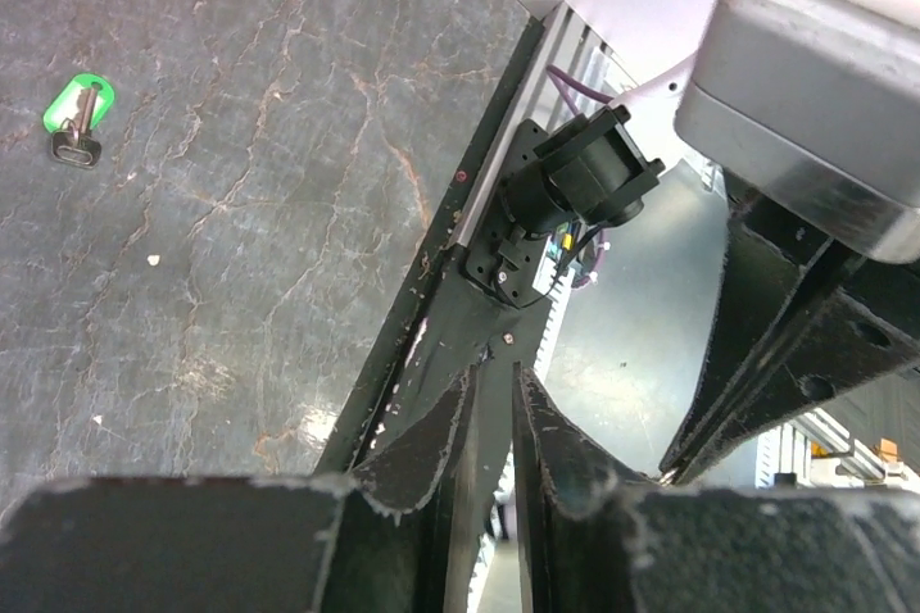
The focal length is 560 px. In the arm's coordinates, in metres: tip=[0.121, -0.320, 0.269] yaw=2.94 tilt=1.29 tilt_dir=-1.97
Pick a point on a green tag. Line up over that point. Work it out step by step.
Green tag: pixel (63, 107)
Where the gripper would land: (494, 375)
Offset right in the image ≈ -0.143 m
Offset up in the image ≈ 0.191 m
Image right, in the arm's axes = (cos(yaw), sin(yaw)) = (cos(2.94), sin(2.94)) = (-0.980, 0.200)
Image up, in the arm's axes = (-sin(yaw), cos(yaw)) = (-0.200, -0.980)
Move = offset right × image right + offset up × image up = -0.143 × (-0.980, 0.200) + 0.191 × (-0.200, -0.980) = (0.102, -0.216) m
New position = tip + move = (0.121, -0.320) + (0.102, -0.216) = (0.223, -0.536) m
Distance to move = √(0.102² + (-0.216)²) = 0.239 m
Lined up to begin with (within 0.02 m)? 0.239 ≥ 0.02, so no
